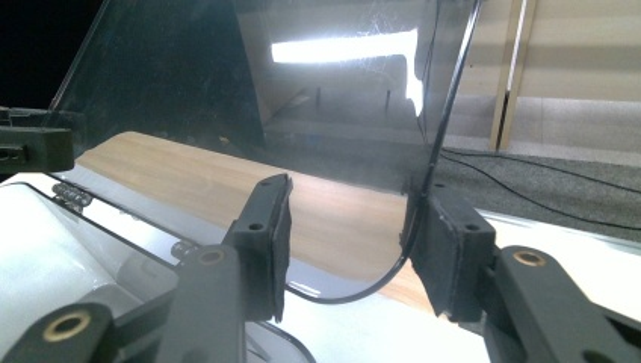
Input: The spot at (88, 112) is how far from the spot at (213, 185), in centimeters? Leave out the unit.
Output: 10.9
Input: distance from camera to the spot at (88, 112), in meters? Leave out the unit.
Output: 0.204
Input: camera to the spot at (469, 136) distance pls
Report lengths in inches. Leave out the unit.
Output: 55.2
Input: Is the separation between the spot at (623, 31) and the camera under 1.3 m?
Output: Yes.
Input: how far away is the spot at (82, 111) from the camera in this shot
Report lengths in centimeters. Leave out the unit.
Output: 20.6
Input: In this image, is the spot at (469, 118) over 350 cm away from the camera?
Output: No.
